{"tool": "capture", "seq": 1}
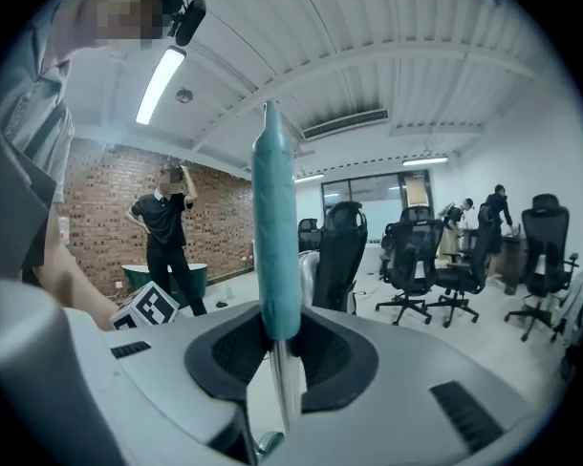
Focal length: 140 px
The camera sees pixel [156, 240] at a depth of 0.97 m.
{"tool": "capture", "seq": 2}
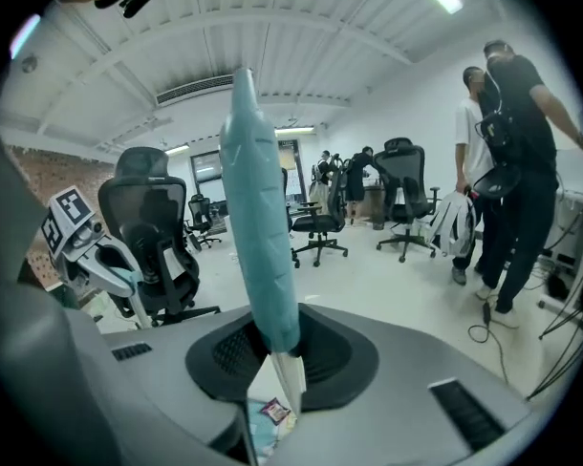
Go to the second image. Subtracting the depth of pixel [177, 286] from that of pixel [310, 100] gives 1.73 m.
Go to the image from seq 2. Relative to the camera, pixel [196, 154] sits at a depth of 3.51 m.
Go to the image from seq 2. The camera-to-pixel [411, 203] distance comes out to 1.10 m.
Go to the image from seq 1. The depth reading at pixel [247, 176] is 3.40 m.
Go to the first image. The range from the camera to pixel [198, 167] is 2.30 m.
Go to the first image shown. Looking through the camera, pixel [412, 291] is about 1.07 m away.
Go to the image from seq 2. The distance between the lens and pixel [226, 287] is 1.35 m.
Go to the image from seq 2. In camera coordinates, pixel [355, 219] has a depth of 2.94 m.
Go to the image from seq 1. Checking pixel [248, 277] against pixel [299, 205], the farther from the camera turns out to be pixel [299, 205].
